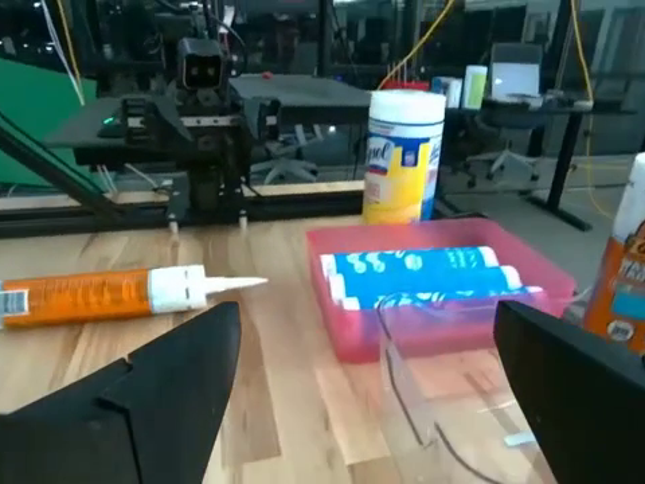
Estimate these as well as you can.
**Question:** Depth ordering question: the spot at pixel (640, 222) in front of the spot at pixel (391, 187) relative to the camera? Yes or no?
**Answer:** Yes.

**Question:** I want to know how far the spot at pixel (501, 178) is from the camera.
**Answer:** 3.918 m.

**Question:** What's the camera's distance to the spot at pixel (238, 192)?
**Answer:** 0.746 m.

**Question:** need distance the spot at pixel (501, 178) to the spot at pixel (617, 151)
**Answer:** 1.850 m.

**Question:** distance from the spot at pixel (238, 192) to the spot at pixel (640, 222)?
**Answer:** 0.589 m.

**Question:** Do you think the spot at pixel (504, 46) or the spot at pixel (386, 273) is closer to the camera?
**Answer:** The spot at pixel (386, 273).

